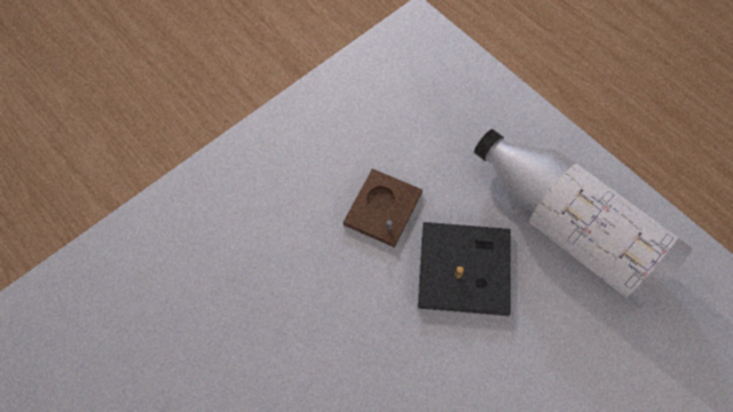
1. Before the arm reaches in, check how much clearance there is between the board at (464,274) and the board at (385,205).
15 millimetres
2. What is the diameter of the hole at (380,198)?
28 millimetres
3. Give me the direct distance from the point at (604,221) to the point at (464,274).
132 millimetres
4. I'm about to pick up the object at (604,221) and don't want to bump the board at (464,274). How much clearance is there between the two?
16 millimetres
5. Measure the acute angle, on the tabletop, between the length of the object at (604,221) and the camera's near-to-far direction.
46 degrees
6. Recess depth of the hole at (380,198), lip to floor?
5 millimetres
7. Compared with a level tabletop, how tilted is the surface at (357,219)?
0 degrees
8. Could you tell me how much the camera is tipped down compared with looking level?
64 degrees
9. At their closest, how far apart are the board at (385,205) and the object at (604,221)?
61 millimetres
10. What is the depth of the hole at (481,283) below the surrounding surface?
4 millimetres
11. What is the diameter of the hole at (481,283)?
11 millimetres
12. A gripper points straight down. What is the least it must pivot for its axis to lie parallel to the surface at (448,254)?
90 degrees
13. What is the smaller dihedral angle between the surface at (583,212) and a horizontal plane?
25 degrees
